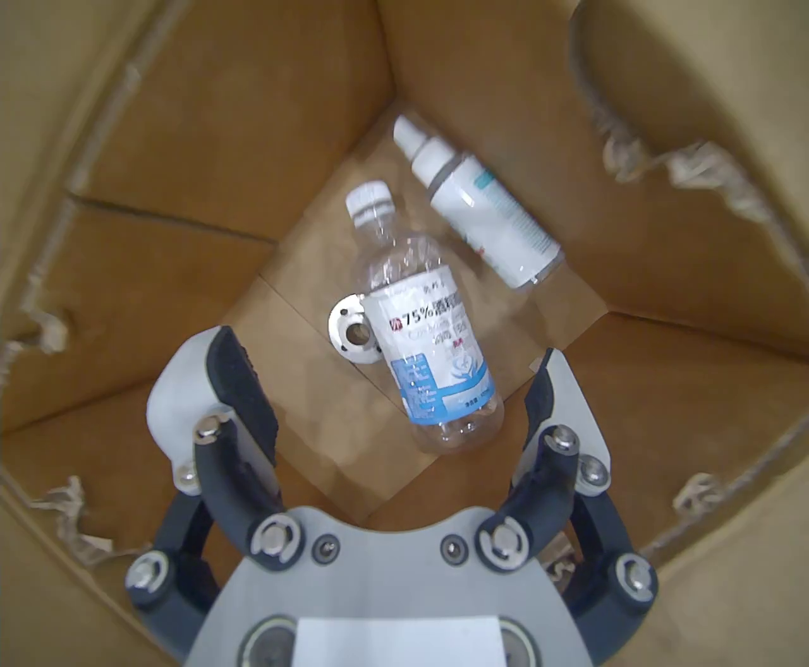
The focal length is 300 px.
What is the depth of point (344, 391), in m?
0.261
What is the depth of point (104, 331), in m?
0.155
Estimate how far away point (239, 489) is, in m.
0.068
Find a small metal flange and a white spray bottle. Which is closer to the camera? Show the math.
Small metal flange: at (349, 328), depth: about 24.5 cm
White spray bottle: at (486, 215), depth: about 18.5 cm
Compare the depths: 18.5 < 24.5
Closer to the camera: white spray bottle
